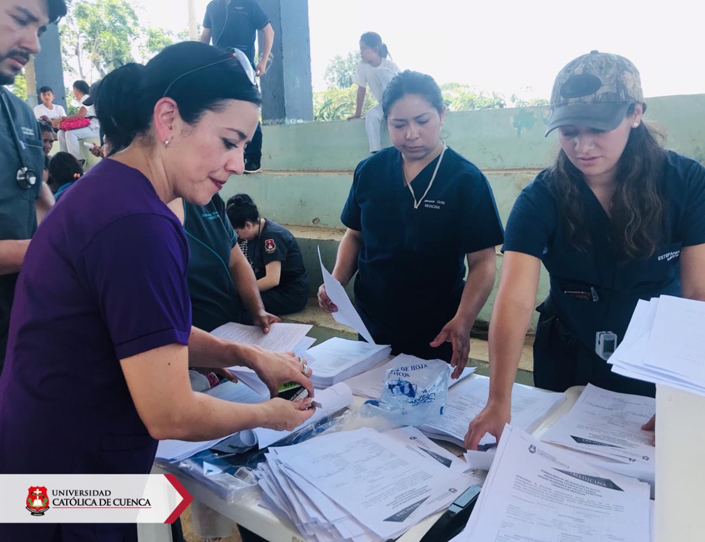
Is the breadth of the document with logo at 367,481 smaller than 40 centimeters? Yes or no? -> Yes.
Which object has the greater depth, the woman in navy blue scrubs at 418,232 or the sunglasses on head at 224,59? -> It's the woman in navy blue scrubs.
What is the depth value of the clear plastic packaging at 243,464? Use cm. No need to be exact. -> 122 centimeters or so.
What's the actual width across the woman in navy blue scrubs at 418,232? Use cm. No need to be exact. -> Around 43 centimeters across.
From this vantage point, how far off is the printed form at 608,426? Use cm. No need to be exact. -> Maybe 128 centimeters.
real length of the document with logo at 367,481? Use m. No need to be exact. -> It's about 0.32 meters long.
